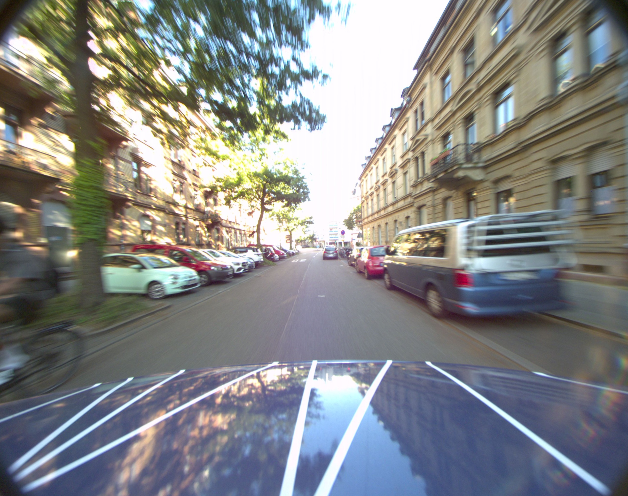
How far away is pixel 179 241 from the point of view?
19529mm

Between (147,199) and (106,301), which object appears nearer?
(106,301)

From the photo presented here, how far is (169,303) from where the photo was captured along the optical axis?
7203 millimetres

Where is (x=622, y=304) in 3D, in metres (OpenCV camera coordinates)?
(6.56, 1.15, 4.72)

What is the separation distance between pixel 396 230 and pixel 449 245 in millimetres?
19298

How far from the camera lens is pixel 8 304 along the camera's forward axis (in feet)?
6.66

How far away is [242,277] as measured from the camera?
13.1 m

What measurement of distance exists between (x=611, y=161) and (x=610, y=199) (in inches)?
38.4

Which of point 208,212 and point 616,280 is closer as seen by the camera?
point 616,280

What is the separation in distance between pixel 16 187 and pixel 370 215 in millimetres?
30017

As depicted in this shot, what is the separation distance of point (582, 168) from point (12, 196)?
2002 centimetres

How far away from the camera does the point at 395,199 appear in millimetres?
22130

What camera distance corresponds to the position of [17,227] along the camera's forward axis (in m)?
9.08

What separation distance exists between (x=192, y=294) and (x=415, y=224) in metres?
15.6

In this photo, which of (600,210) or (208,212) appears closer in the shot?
(600,210)

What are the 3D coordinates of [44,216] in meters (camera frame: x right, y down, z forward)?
(-12.33, -1.55, 10.04)

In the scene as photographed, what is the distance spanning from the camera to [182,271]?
318 inches

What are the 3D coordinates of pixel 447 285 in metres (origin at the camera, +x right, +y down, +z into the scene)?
(2.32, 0.62, 3.87)

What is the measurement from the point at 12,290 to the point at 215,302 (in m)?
5.48

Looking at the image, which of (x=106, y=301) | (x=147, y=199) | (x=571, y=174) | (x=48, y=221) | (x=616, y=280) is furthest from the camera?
(x=147, y=199)

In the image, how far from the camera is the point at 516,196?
27.9 feet

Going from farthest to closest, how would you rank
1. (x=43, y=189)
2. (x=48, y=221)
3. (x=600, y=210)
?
(x=48, y=221) > (x=43, y=189) > (x=600, y=210)

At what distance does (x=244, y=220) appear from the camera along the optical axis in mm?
38526
